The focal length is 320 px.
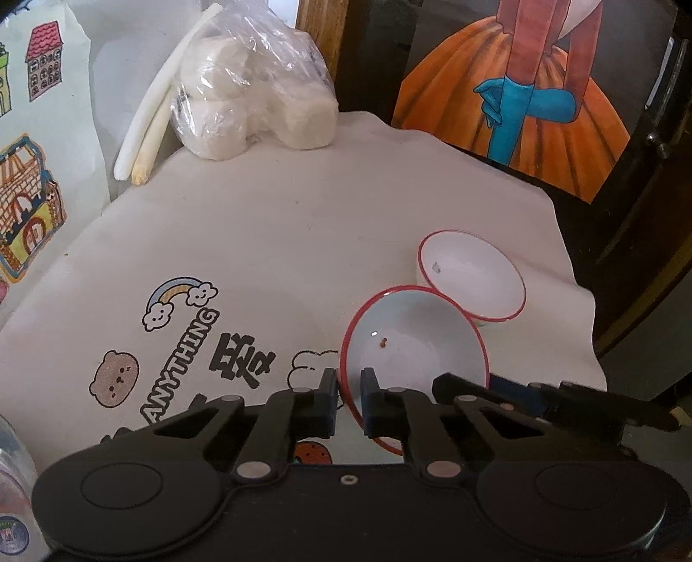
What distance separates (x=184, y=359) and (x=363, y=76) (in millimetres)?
699

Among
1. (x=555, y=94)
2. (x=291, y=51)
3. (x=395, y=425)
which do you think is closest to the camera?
(x=395, y=425)

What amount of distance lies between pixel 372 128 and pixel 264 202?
249 millimetres

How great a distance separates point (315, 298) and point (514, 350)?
0.158 meters

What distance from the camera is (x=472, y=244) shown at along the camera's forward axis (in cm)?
25.2

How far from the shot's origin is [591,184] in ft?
2.185

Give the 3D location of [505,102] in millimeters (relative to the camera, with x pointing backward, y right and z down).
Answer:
(-593, 359, -414)

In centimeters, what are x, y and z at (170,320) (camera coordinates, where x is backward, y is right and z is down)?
(-19.4, -11.7, 2.5)

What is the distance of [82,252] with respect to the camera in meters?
0.211

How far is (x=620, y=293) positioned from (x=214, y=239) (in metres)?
0.998

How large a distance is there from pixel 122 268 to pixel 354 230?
200mm

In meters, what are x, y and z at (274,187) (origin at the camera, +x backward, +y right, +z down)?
(-0.312, -0.071, -0.095)

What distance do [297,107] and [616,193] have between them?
883 millimetres

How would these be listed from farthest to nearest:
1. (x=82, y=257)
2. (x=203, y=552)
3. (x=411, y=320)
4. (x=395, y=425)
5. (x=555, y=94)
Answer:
(x=555, y=94) > (x=82, y=257) > (x=411, y=320) > (x=395, y=425) > (x=203, y=552)

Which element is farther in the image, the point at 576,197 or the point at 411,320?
the point at 576,197

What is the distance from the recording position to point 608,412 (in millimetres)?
116

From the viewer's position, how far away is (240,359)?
18.6 cm

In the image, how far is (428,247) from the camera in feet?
0.787

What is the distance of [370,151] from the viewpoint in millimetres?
400

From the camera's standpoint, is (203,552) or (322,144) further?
(322,144)

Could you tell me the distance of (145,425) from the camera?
5.66 inches

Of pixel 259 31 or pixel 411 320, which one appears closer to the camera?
pixel 411 320

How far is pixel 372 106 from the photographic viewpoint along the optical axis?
68.5 centimetres
